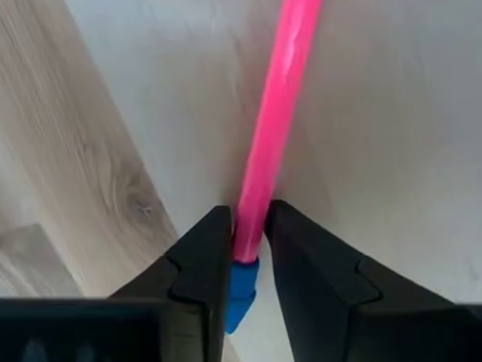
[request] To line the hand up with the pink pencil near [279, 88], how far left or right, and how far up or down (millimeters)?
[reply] Right: 2 mm; up: 41 mm
